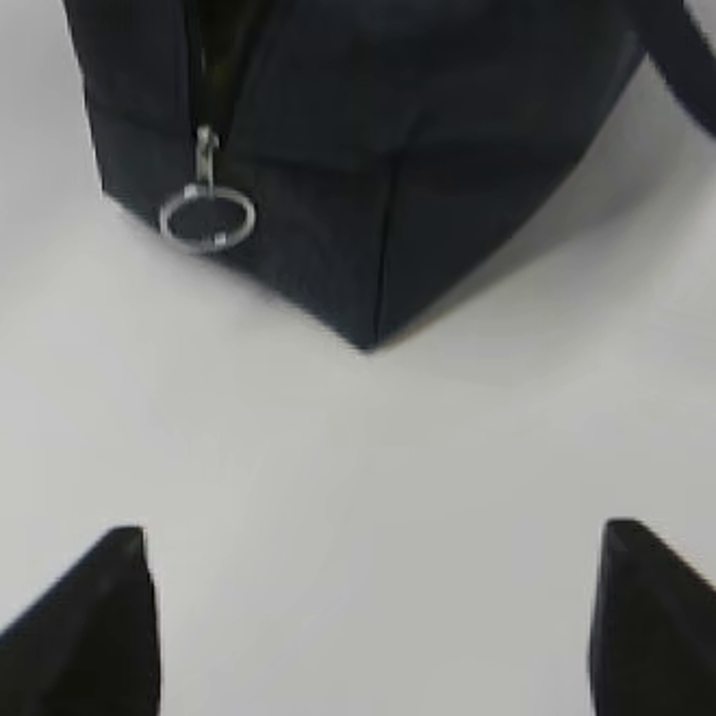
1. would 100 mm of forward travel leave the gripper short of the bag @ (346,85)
Yes.
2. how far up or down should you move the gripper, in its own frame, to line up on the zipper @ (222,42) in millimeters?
36 mm up.
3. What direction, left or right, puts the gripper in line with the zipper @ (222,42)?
Left.
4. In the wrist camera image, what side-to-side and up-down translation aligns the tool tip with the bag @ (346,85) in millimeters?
2 mm to the left, 27 mm up.
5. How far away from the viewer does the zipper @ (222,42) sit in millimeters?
Roughly 286 mm.
